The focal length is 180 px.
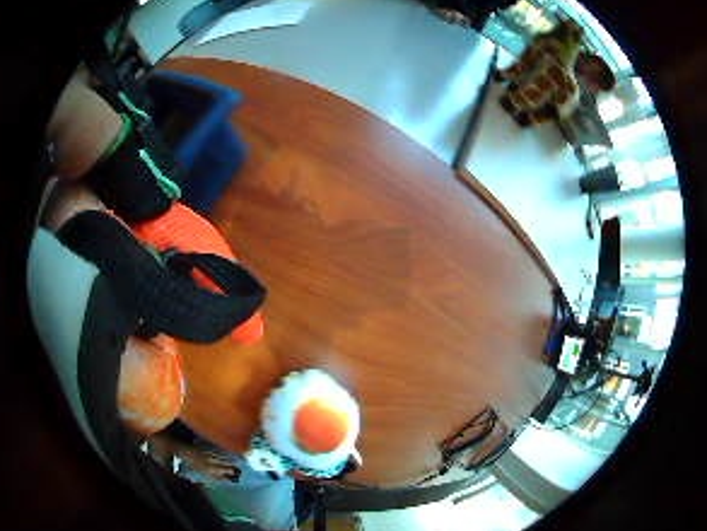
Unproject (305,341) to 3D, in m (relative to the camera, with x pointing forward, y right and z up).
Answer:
(0.194, -0.053, -0.086)

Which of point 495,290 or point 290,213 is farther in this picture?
point 495,290

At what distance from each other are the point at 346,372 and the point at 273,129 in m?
0.305

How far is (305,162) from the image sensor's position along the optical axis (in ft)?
0.585

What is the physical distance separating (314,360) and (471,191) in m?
0.301

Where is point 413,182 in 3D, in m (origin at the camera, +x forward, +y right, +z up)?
(0.200, 0.074, 0.100)

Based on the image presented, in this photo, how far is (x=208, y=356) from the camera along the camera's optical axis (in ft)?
0.585

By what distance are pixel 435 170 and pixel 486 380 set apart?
362 millimetres

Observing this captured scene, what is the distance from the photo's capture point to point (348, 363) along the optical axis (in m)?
0.203

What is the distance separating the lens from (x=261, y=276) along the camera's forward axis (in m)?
0.180

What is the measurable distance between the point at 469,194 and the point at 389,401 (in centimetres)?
30.8

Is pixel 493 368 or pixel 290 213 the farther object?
pixel 493 368

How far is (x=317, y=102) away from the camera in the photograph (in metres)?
0.174

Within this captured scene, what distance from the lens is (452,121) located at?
20.7 cm

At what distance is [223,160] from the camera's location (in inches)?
5.26

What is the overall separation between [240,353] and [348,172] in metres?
0.247

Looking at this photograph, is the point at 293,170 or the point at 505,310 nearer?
the point at 293,170

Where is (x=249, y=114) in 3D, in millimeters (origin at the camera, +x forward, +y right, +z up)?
(161, -133, 187)

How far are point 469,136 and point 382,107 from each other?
144 mm

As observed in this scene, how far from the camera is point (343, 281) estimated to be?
0.195 metres

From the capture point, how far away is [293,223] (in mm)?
182
